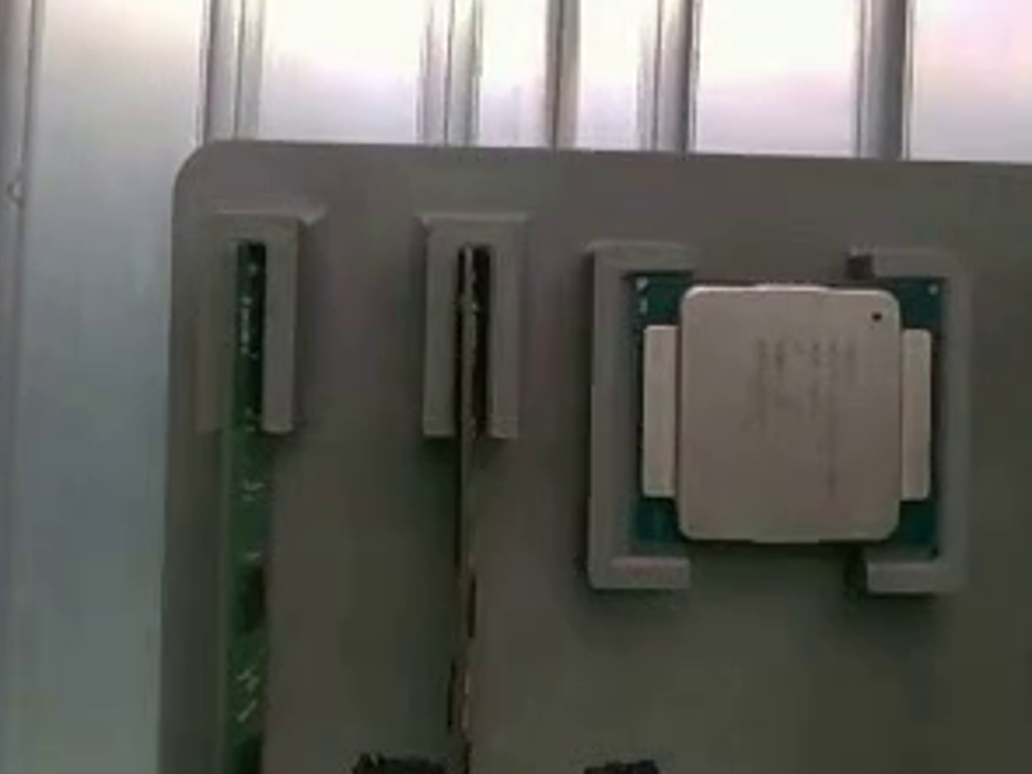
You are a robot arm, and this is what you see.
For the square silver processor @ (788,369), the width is 3.8 centimetres.
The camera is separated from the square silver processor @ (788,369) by 22.9 centimetres.
